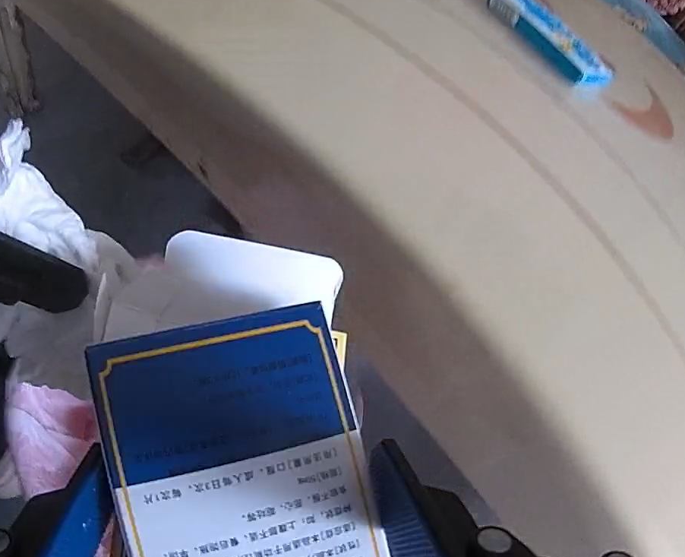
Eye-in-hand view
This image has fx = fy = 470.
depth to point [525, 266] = 20.4 cm.
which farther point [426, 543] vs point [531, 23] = Point [531, 23].
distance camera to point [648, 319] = 22.2 cm.
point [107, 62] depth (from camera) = 26.5 cm.
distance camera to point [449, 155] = 22.4 cm.
